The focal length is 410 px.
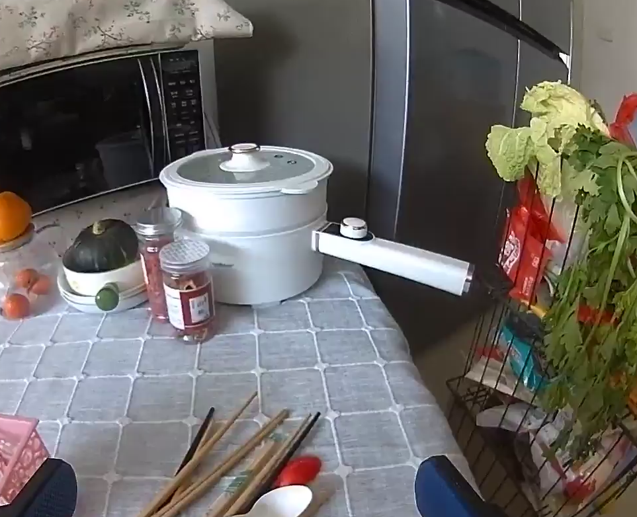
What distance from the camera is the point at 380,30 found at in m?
0.578

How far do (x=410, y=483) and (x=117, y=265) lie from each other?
0.462 meters

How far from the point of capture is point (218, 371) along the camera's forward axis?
1.456ft

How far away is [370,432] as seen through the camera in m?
0.379

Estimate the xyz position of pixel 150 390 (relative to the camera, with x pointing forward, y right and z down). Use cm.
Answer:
(40.7, -18.6, 14.3)

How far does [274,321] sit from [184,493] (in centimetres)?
27.2

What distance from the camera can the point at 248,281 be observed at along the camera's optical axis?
1.728 ft

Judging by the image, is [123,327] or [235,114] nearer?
[123,327]

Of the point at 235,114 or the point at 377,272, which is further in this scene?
the point at 235,114

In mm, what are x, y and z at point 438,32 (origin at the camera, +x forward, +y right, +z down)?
(582, 208, -380)

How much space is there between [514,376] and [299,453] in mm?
292

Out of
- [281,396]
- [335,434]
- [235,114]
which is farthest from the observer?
[235,114]

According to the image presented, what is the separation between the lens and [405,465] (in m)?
0.344

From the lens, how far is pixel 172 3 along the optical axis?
1.872 feet

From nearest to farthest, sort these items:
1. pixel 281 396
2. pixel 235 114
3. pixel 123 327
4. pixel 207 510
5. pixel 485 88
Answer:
pixel 207 510, pixel 281 396, pixel 123 327, pixel 485 88, pixel 235 114

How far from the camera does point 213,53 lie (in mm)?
954

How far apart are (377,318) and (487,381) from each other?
0.180m

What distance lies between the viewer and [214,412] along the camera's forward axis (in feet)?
1.278

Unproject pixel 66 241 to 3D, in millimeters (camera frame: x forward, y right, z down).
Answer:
(617, -433, -48)

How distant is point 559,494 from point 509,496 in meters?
0.086

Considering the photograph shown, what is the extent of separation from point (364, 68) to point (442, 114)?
15.2 cm

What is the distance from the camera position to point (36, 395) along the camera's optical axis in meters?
0.374
